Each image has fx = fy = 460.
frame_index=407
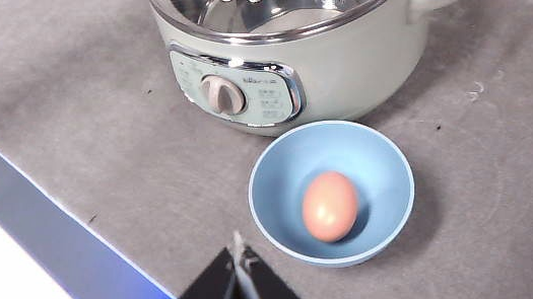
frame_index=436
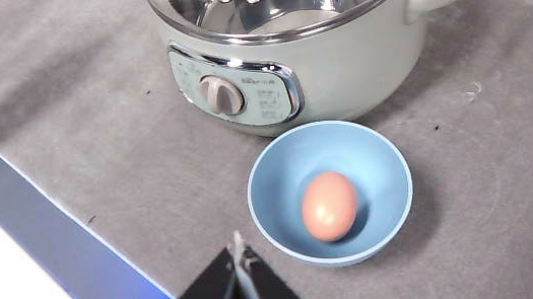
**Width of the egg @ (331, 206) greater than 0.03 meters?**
Yes.

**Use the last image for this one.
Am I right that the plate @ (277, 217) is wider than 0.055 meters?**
Yes.

